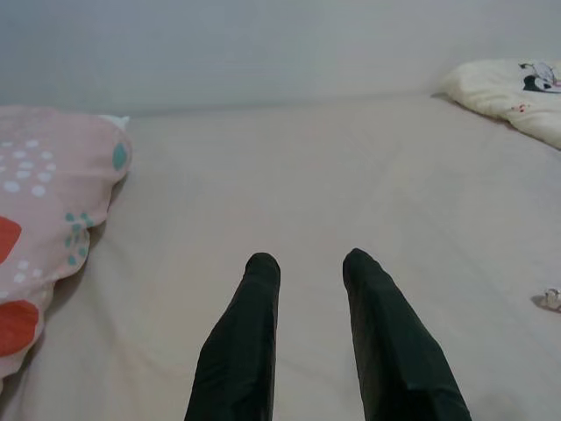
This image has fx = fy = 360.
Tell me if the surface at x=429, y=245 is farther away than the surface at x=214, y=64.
No.
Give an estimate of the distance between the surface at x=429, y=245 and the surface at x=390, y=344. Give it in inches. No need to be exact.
About 17 in.
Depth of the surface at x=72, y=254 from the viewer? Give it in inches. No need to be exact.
About 16 in.
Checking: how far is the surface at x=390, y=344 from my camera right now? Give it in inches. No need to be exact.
About 3 in.
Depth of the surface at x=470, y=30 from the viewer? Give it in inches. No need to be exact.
About 36 in.
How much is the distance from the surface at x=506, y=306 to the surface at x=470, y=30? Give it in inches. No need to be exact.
About 32 in.
